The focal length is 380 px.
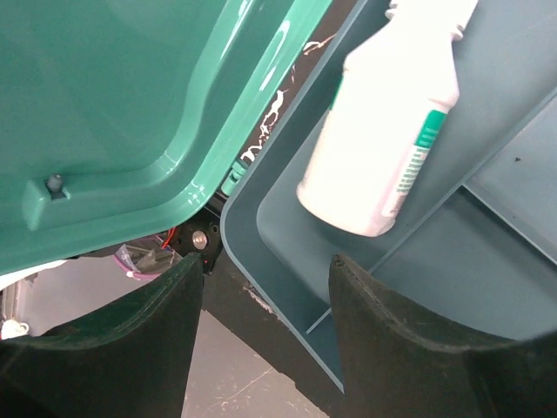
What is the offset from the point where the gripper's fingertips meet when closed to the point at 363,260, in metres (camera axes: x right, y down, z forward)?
(0.050, 0.006, 0.049)

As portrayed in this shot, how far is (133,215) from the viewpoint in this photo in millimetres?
187

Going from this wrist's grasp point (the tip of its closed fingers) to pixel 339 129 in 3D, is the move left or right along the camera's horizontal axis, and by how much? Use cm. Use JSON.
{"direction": "right", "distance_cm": 2.9}

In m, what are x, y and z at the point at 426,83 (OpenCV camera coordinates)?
(0.048, -0.041, 0.124)

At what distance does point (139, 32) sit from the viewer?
0.140 meters

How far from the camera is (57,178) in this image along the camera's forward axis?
15.7cm

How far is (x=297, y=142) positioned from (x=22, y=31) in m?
0.125

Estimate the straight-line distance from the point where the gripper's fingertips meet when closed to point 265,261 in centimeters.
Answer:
6.9

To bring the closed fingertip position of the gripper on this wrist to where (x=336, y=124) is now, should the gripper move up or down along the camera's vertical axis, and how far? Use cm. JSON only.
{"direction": "up", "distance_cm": 5.4}

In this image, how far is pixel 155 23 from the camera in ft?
0.465

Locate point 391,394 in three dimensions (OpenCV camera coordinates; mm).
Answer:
(22, 37, 75)

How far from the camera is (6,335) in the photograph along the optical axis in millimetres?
704

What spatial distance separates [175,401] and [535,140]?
0.158 meters

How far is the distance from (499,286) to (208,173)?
0.484 ft

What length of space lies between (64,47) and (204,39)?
0.057m

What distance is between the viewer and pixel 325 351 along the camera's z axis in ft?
0.606

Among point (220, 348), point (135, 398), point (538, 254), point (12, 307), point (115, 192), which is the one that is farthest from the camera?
point (12, 307)

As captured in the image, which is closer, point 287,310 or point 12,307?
point 287,310

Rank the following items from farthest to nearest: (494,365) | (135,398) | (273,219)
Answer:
(273,219) > (135,398) > (494,365)

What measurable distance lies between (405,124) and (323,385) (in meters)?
0.281

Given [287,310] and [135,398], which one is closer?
[135,398]

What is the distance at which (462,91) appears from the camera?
15.8cm

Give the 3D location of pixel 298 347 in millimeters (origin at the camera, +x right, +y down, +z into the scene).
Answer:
(19, 128, 349)

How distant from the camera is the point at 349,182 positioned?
14.7 cm

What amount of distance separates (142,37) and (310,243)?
0.131 m

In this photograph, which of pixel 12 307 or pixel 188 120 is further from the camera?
pixel 12 307

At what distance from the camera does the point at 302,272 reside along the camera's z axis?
0.218 metres
